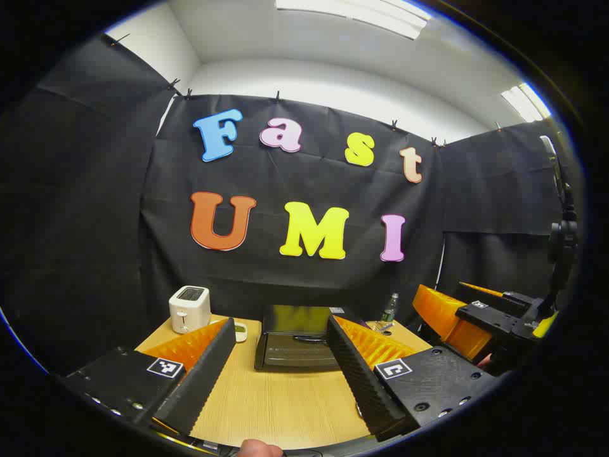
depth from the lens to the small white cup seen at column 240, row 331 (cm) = 63.7
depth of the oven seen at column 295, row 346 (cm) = 43.5
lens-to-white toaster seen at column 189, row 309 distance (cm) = 52.5
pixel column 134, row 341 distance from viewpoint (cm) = 56.0
